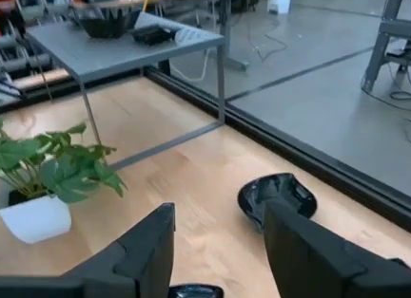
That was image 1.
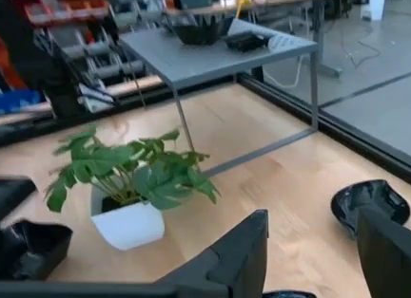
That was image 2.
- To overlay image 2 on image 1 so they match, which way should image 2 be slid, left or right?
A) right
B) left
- B) left
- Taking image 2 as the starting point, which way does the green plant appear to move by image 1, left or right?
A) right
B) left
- B) left
